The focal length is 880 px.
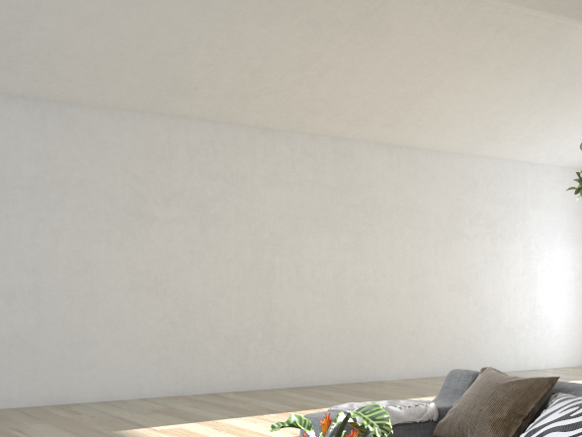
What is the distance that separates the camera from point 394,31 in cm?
834

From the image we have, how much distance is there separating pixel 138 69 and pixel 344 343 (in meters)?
3.68

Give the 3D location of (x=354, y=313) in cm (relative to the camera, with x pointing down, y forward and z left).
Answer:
(108, 999, -71)

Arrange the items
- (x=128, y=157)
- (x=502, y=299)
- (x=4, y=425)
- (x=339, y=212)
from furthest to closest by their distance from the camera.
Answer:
(x=502, y=299) → (x=339, y=212) → (x=128, y=157) → (x=4, y=425)

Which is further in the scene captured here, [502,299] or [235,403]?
[502,299]

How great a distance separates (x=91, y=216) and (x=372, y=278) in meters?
3.25

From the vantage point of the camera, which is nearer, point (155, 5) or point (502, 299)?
point (155, 5)

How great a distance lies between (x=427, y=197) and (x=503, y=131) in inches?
47.6

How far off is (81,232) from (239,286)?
1.68 metres

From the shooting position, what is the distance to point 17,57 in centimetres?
787

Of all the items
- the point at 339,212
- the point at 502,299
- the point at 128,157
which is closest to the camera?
the point at 128,157

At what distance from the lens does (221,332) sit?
9.16 meters

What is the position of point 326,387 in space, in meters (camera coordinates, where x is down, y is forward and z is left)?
(1.84, 9.53, -0.38)

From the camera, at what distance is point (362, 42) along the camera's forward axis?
8420 millimetres

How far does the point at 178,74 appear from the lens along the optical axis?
333 inches

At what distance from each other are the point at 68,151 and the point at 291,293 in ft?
8.74

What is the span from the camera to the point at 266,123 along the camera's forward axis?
949cm

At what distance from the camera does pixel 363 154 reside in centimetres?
1020

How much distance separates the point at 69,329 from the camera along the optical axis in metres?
8.41

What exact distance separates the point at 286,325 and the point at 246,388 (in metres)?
0.80

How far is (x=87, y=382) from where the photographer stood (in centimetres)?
846

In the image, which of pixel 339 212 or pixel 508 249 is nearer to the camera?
pixel 339 212

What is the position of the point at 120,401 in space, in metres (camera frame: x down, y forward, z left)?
(1.74, 8.46, 1.62)
